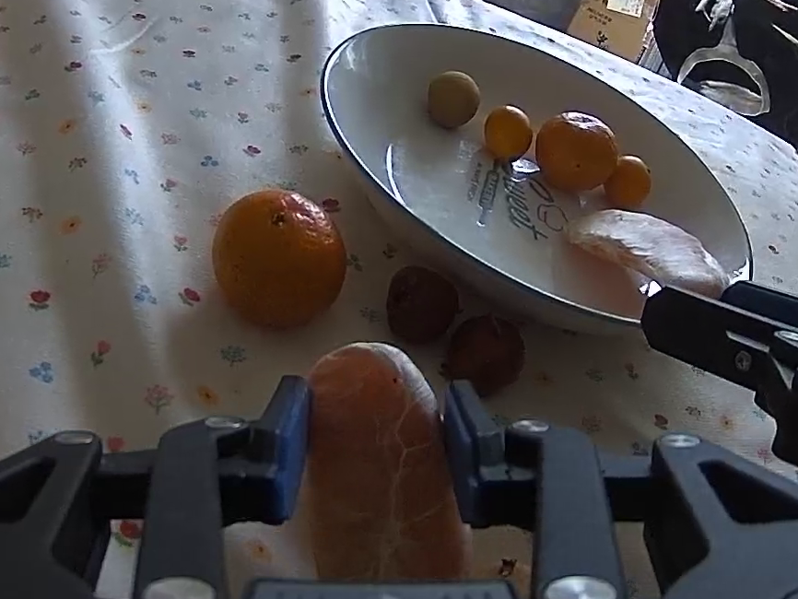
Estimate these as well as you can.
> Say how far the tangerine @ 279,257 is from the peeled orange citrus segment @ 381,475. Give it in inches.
3.7
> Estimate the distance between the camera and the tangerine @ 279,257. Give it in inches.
8.0
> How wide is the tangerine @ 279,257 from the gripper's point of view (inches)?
1.6
